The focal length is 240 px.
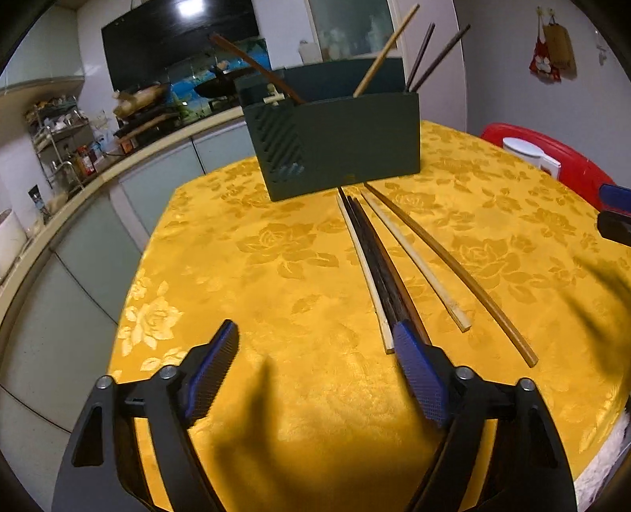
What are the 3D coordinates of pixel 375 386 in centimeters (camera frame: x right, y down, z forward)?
(3.4, 7.3, 12.1)

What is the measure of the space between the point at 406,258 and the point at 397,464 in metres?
0.15

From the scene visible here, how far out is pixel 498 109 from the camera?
1.33 meters

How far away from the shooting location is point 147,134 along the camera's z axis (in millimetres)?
828

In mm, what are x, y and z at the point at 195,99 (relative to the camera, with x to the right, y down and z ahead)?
(-687, -906, 1068)

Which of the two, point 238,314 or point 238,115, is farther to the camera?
point 238,115

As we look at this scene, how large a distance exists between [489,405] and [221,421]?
142mm

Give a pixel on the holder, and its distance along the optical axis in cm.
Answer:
(338, 144), 26.7 cm

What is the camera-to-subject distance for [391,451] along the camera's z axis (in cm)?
9.1

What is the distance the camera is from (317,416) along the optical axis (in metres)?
0.11

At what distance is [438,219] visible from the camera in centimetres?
22.2

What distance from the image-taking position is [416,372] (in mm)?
86

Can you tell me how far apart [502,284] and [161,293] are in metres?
0.31

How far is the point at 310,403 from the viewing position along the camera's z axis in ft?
0.40

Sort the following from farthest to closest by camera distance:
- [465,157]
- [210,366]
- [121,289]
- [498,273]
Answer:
[121,289] > [465,157] > [498,273] > [210,366]

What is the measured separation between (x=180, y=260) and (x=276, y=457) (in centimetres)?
23.2

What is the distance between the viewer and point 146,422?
11.4 cm

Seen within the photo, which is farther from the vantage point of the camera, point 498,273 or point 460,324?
point 498,273
